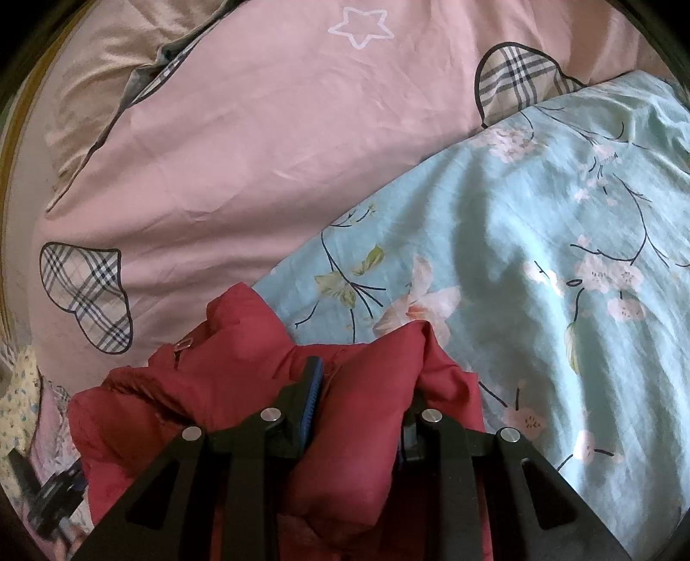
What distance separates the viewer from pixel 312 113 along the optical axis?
18.5 cm

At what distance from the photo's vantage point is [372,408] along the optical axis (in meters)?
0.08

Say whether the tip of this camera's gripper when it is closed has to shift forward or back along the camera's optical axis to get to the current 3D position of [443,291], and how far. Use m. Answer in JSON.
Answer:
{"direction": "forward", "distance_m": 0.039}

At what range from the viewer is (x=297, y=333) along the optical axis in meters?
0.22

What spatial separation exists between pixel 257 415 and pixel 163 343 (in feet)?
1.07

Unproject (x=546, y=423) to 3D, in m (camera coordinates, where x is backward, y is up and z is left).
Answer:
(-0.094, -0.064, -0.097)

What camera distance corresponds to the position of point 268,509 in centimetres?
4.3

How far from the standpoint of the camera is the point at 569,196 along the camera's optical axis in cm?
13.8

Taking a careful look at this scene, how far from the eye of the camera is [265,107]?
0.581 ft

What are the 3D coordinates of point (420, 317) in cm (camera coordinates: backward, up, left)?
(-17.1, -1.5, -4.7)

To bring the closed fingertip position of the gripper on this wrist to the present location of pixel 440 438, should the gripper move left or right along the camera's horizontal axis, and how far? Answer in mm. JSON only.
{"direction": "right", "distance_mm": 26}

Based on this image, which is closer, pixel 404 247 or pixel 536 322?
pixel 536 322

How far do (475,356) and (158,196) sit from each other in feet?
0.95

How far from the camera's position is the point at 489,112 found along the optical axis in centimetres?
19.2

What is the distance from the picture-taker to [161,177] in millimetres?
183

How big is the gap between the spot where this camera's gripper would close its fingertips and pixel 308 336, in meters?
0.09

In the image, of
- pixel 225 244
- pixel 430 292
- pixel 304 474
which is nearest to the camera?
pixel 304 474

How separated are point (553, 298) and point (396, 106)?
19.6cm

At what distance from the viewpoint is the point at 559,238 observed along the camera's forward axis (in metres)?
0.14

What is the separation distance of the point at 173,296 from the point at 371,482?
0.30 metres

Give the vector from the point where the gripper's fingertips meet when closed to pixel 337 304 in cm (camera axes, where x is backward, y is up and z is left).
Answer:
(-8.0, 2.9, 1.1)

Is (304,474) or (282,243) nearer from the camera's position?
(304,474)

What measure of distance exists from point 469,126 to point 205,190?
254mm

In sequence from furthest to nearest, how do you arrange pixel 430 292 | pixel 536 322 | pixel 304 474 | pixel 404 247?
1. pixel 404 247
2. pixel 430 292
3. pixel 536 322
4. pixel 304 474

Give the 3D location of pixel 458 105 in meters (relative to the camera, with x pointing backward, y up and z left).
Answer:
(-0.189, 0.179, -0.103)

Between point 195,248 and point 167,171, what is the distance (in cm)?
8.4
